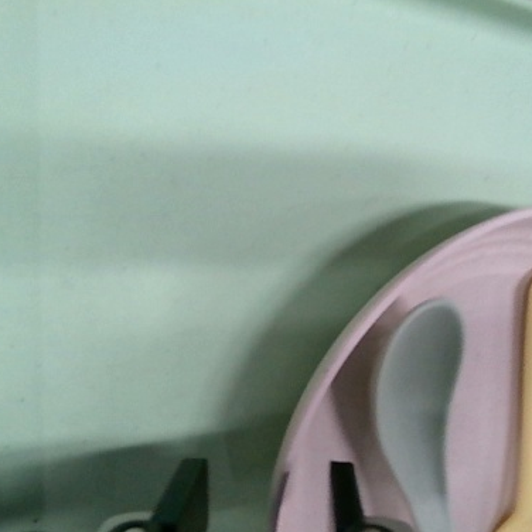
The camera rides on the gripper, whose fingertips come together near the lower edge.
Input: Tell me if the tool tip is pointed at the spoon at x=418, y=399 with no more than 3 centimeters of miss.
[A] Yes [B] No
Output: B
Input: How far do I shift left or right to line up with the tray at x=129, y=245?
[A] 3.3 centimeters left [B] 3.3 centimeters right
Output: A
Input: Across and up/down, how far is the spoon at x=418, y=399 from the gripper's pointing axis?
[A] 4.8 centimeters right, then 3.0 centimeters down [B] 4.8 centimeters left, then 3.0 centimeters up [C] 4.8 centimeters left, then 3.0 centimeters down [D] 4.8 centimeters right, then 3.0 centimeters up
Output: D
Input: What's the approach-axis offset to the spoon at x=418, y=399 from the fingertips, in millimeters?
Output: 18 millimeters
